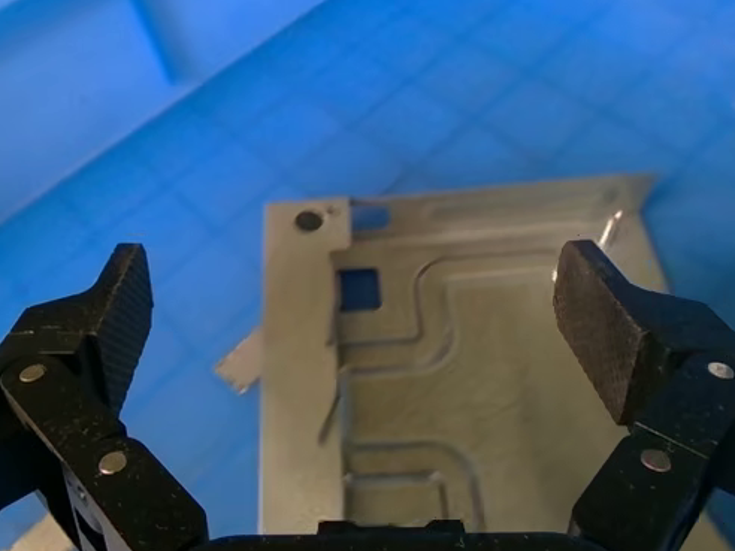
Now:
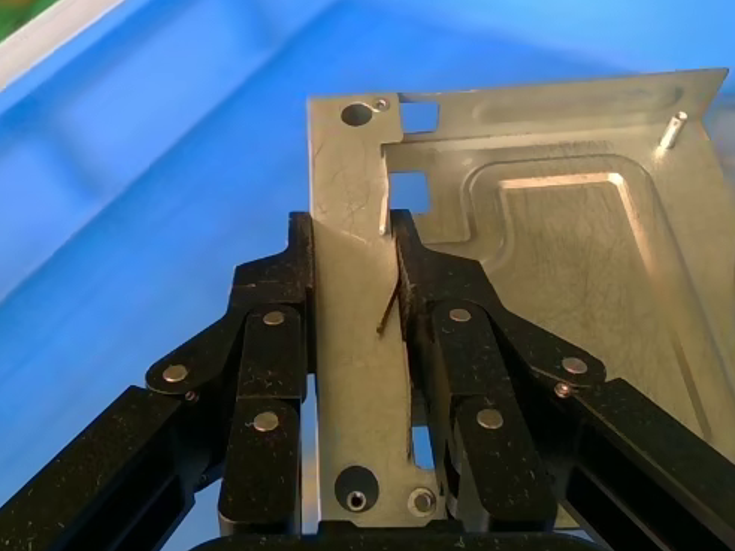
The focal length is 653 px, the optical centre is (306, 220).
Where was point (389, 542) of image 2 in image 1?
on the gripper
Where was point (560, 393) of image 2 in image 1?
on the gripper
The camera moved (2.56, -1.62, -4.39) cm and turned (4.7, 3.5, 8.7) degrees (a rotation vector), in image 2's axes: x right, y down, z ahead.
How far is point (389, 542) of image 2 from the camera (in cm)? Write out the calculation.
Same point in image 1: it moves with the camera, so can't triangulate
Estimated depth ≈ 7.1 cm
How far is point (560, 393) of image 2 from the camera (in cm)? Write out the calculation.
Same point in image 1: it moves with the camera, so can't triangulate
Estimated depth ≈ 10.3 cm
